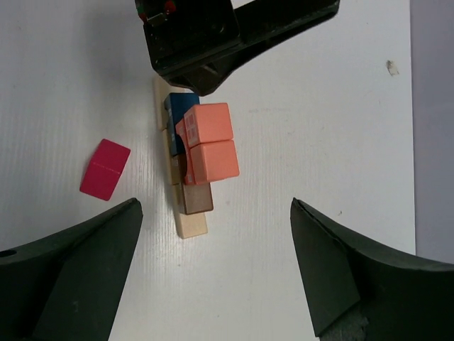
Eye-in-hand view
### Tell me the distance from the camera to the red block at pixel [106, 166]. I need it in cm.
~25.6 cm

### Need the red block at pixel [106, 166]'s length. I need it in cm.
~5.7 cm

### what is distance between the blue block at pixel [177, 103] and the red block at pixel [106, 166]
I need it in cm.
~8.9 cm

